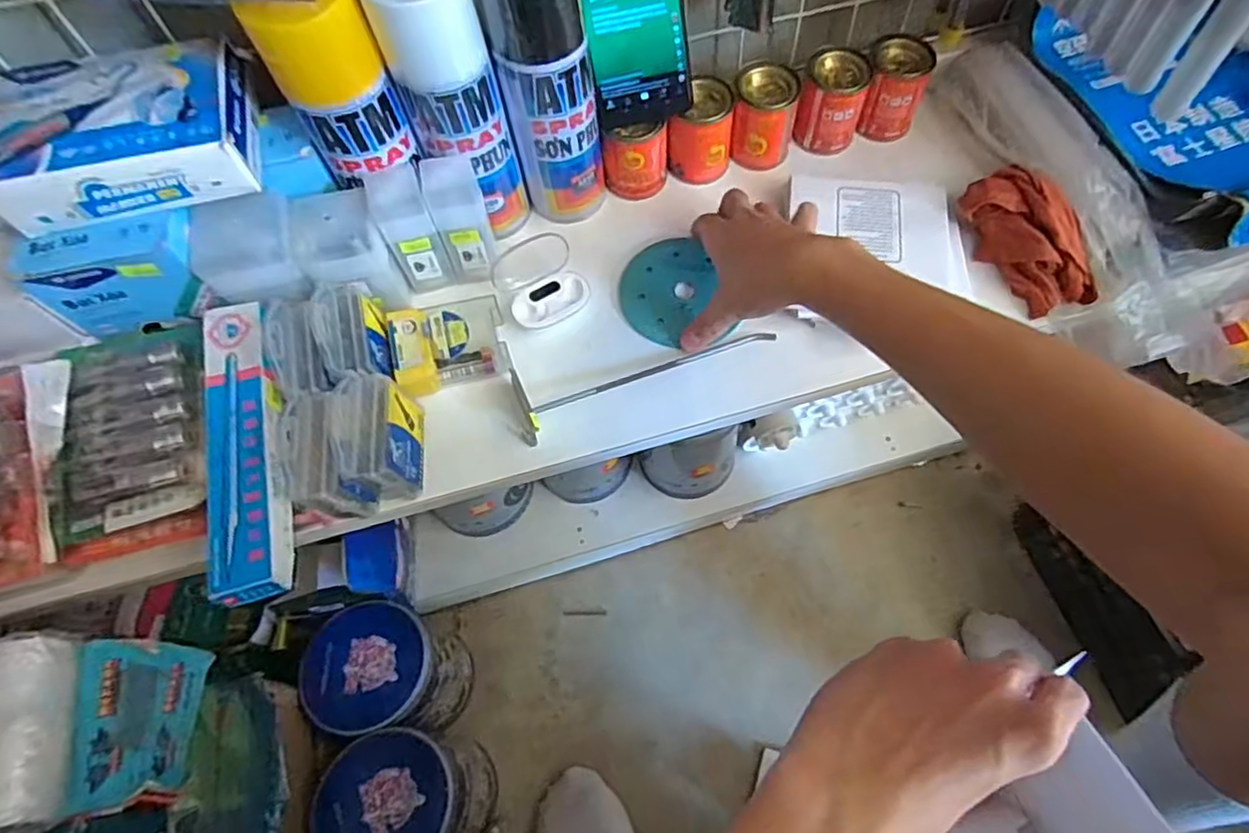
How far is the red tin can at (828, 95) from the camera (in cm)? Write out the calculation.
Endpoints: (841, 47), (825, 156)
True size ≈ 9.6 cm
Size in the image = √((841 - 825)² + (156 - 47)²) = 110 px
Focal length ≈ 650 px
Depth = focal length · true size / size in the image = 650 · 9.6 / 110 = 56.7 cm
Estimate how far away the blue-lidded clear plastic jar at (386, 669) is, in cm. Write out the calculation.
Endpoints: (297, 669), (474, 669)
True size ≈ 18.0 cm
Size in the image = 474 - 297 = 177 px
Depth = focal length · true size / size in the image = 650 · 18.0 / 177 = 66.1 cm
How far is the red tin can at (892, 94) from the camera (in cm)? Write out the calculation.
Endpoints: (905, 34), (891, 142)
True size ≈ 9.6 cm
Size in the image = √((905 - 891)² + (142 - 34)²) = 109 px
Depth = focal length · true size / size in the image = 650 · 9.6 / 109 = 57.2 cm
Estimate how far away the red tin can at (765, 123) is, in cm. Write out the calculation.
Endpoints: (767, 62), (763, 171)
True size ≈ 9.3 cm
Size in the image = √((767 - 763)² + (171 - 62)²) = 109 px
Depth = focal length · true size / size in the image = 650 · 9.3 / 109 = 55.5 cm
